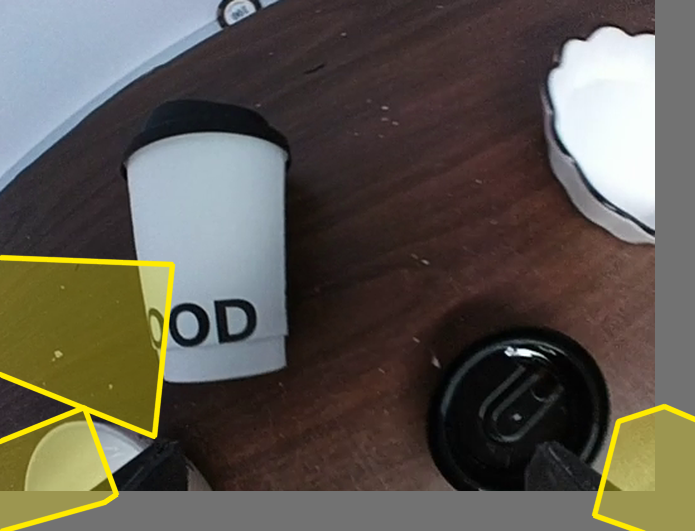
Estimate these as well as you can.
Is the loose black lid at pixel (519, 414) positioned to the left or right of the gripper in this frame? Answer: Right
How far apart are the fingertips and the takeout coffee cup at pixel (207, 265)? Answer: 10.6 cm
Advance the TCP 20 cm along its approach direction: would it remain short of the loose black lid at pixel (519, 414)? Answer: No
